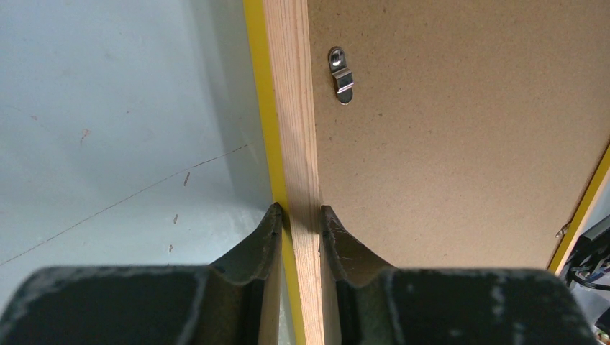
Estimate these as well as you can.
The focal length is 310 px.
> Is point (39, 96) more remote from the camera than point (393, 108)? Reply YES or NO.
NO.
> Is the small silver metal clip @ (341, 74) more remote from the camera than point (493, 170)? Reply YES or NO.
NO.
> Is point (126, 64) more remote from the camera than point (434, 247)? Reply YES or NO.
NO.
